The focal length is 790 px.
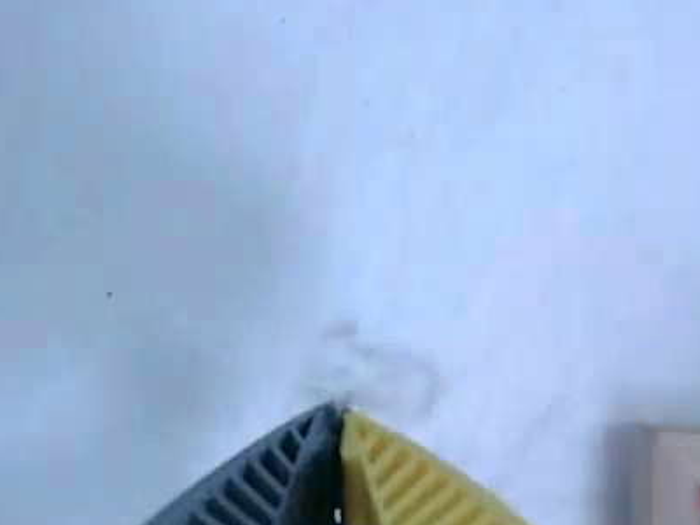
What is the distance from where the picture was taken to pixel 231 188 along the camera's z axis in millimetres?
157

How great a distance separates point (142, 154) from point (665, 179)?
104mm

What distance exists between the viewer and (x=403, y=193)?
0.157 meters

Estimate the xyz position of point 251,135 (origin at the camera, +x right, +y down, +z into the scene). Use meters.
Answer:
(-0.019, -0.025, 0.158)

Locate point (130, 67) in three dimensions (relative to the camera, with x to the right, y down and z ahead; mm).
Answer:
(-43, -38, 158)

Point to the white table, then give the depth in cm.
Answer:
[350, 83], 15.8 cm

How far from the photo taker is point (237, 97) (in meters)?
0.158

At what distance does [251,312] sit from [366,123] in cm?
4.4

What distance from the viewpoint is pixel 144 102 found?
0.158m

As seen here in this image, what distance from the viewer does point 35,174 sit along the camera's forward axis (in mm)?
157

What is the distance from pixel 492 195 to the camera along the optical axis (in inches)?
6.18

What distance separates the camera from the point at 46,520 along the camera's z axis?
154mm

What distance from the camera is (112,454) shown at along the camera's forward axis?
155mm
